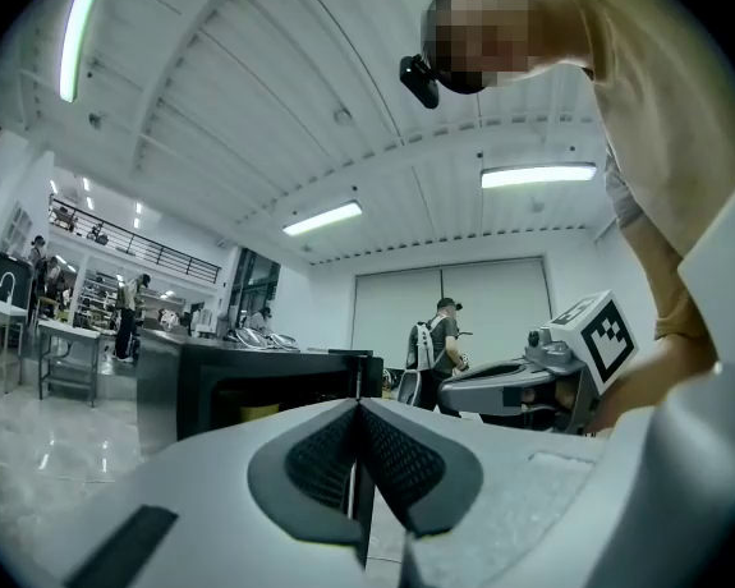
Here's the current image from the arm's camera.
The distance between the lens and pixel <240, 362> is 0.19m.
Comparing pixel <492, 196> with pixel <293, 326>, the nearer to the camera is pixel <492, 196>.
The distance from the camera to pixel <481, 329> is 2.91m.
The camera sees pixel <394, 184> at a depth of 2.11m.
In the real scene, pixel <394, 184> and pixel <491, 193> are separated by 1.24m, point to point.
